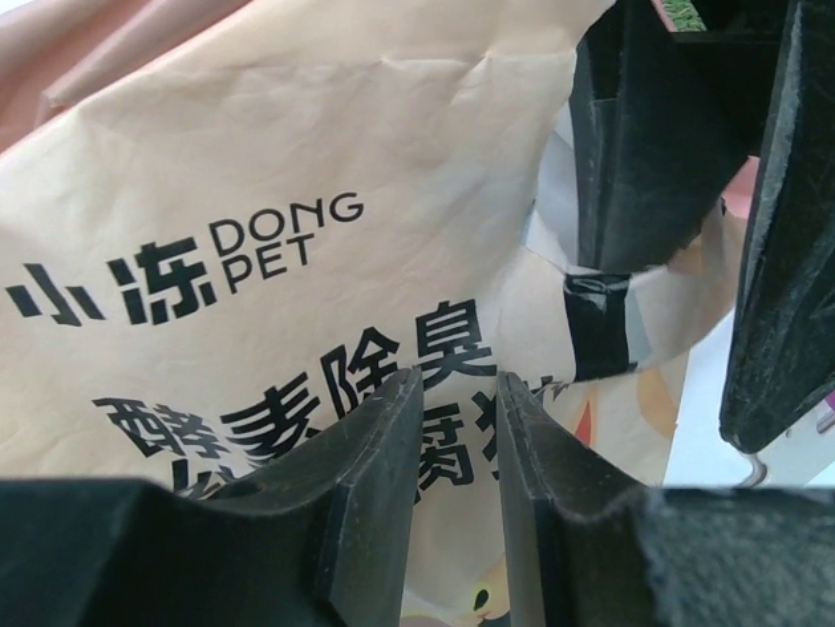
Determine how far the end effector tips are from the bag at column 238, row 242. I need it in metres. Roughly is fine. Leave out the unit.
0.06
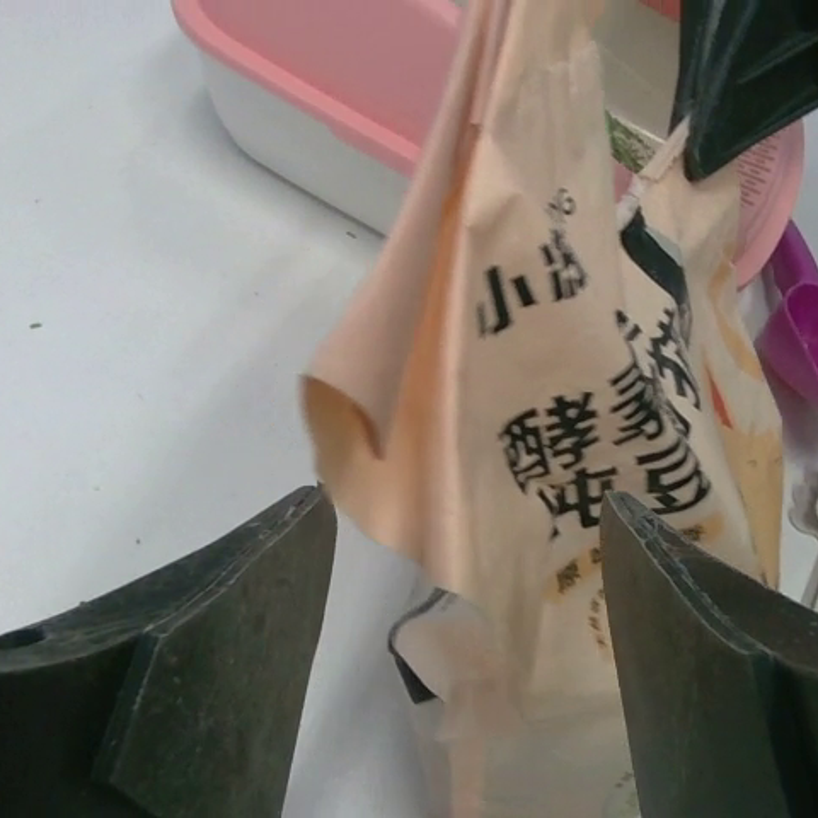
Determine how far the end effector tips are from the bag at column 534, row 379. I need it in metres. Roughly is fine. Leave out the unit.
0.03
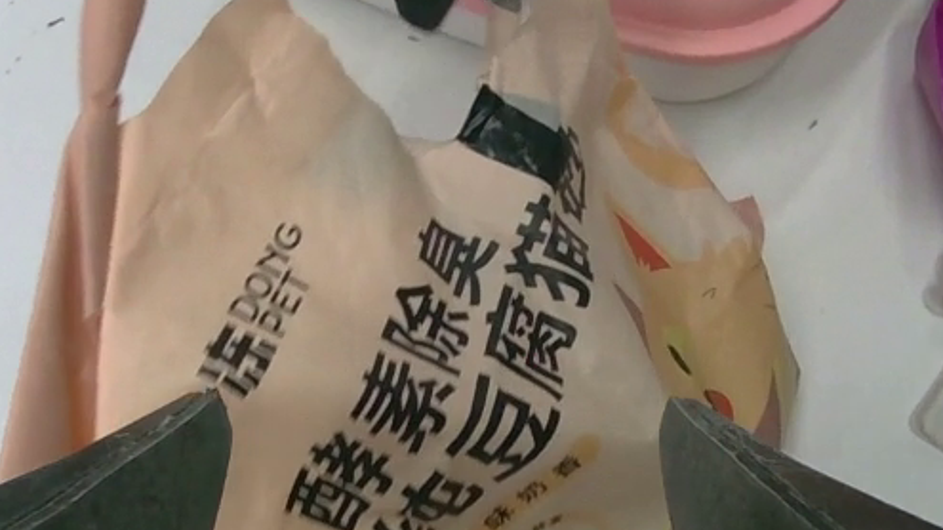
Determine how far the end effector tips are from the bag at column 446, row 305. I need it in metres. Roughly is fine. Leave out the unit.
0.07
